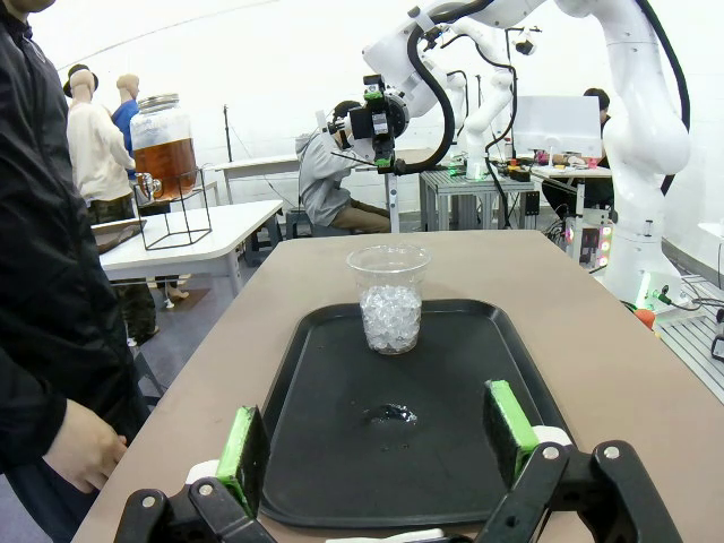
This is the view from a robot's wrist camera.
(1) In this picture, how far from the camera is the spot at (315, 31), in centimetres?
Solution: 350
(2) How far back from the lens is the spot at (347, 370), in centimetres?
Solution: 43
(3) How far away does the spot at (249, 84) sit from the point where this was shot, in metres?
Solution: 3.73
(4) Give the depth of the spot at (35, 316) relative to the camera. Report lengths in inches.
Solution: 14
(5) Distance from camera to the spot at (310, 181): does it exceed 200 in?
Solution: No
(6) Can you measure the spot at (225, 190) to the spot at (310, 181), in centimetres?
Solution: 150
